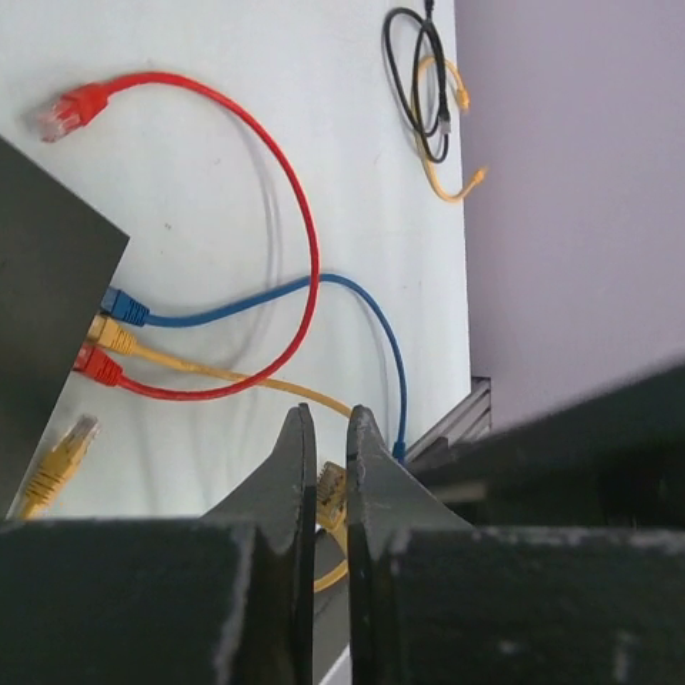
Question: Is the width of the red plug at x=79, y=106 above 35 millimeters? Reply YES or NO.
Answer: NO

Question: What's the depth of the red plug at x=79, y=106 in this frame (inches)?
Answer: about 9.8 inches

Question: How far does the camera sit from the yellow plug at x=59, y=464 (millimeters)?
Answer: about 251 millimeters

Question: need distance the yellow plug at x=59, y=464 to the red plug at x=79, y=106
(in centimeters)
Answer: about 16.2 centimeters

